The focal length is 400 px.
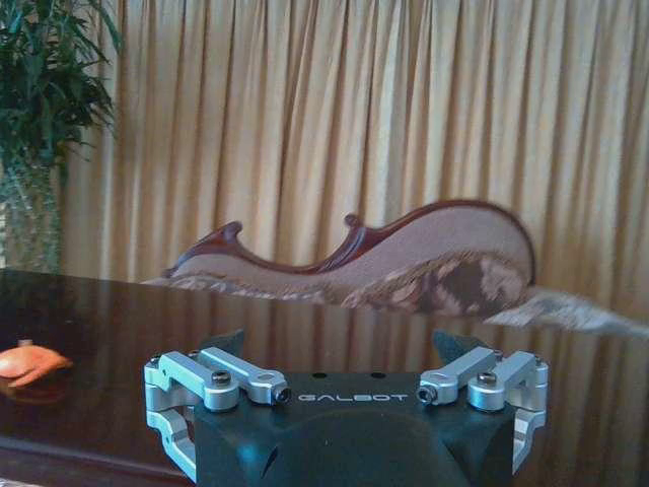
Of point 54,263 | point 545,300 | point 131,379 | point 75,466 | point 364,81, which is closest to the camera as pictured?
point 75,466

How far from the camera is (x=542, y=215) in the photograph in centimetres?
216.8

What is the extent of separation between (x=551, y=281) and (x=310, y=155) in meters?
1.53

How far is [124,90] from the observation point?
96.62 inches

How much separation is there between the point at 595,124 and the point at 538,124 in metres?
0.30

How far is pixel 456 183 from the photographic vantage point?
2.26 metres

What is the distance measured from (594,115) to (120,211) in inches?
111.35

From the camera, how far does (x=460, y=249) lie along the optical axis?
1.65 m

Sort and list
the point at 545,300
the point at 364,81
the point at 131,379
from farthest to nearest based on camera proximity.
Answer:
the point at 364,81, the point at 545,300, the point at 131,379

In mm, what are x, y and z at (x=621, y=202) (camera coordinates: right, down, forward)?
(1618, -234, 2110)

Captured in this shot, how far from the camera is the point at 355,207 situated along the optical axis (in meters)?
2.29

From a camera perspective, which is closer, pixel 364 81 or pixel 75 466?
pixel 75 466

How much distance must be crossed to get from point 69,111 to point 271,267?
1232 mm

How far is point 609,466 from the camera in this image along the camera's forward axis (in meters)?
0.25

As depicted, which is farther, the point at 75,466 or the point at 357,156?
the point at 357,156

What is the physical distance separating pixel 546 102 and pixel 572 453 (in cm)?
235.7

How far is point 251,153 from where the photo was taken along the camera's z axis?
238.3 cm

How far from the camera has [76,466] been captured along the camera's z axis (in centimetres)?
22.7

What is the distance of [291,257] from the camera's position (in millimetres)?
2392

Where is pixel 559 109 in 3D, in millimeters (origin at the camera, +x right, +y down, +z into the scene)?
(1305, -746, 2143)

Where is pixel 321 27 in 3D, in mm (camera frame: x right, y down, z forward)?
(13, -1264, 2286)

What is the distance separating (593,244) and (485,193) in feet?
2.08

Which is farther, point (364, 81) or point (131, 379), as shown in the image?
point (364, 81)
